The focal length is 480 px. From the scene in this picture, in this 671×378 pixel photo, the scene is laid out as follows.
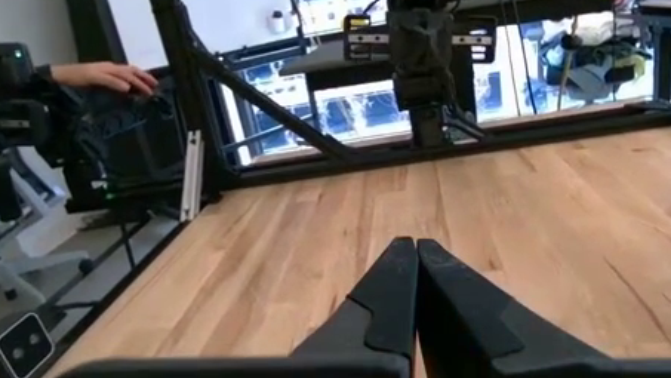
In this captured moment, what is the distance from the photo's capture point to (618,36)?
8.888ft

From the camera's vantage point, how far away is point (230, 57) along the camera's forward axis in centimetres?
307.3

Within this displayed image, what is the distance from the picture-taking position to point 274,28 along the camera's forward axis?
3.230m

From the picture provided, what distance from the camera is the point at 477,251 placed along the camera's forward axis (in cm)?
47.1

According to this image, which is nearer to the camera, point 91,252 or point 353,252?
point 353,252

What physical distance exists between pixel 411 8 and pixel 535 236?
314 millimetres

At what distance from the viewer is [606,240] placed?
435 millimetres

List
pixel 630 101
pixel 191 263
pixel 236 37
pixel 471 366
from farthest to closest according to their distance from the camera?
pixel 236 37
pixel 630 101
pixel 191 263
pixel 471 366

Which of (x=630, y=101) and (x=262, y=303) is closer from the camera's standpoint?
(x=262, y=303)

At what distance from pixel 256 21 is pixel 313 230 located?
9.314 feet

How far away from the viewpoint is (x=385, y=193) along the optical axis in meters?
0.658

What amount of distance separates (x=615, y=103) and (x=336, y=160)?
480 mm

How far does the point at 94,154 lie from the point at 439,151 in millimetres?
592

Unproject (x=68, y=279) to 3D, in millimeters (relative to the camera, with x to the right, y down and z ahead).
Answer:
(-1323, 449, 2506)

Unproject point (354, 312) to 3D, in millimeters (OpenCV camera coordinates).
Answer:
(3, 18, 71)

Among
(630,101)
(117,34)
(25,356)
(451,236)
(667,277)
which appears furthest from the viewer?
(117,34)

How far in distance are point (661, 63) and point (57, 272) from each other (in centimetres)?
336.6

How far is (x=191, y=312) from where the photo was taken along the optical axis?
0.480 m

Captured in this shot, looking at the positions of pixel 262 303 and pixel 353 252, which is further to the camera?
pixel 353 252

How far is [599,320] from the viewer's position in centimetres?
34.1

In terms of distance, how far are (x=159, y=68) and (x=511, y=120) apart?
2.346m

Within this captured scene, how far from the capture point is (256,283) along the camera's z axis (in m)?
0.502

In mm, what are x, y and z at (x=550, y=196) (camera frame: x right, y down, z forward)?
(254, 9, 548)
